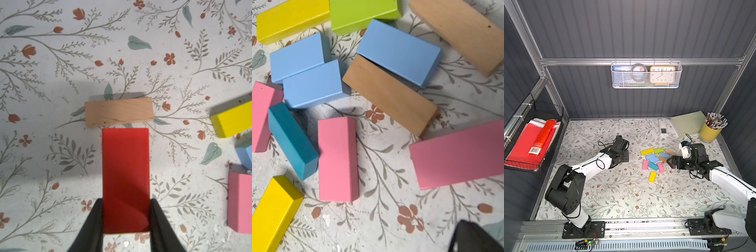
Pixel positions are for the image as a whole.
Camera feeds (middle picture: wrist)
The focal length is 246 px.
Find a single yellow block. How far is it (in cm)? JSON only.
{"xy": [273, 216], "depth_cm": 21.0}
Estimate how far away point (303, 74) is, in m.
0.222
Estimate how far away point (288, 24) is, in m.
0.240
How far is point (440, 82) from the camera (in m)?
0.182
